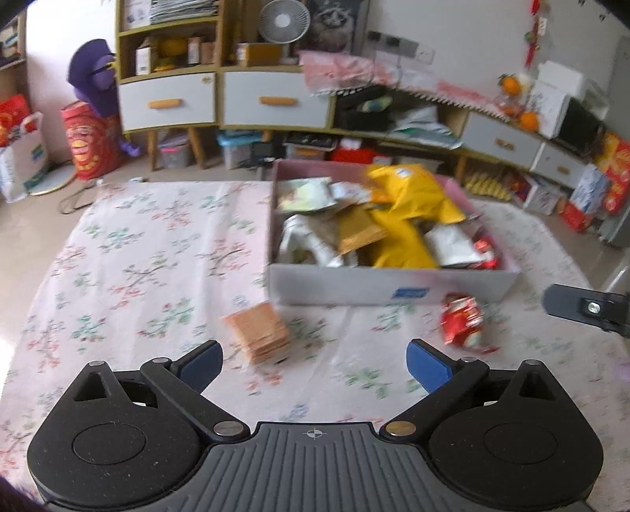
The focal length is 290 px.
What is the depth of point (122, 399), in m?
0.062
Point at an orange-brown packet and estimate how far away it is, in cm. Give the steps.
Position in the image: (261, 333)
Endpoints: (245, 309), (274, 354)
Apparent size = √((274 - 245)² + (354 - 309)²) = 54 px
True size ≈ 4.0 cm
Depth = focal length · true size / apparent size = 290 · 4.0 / 54 = 21.5 cm
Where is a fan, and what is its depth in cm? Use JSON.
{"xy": [284, 19], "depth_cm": 72.2}
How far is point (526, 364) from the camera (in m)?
0.081
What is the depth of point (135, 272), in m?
0.253
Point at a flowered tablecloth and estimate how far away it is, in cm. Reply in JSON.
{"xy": [149, 256], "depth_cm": 27.0}
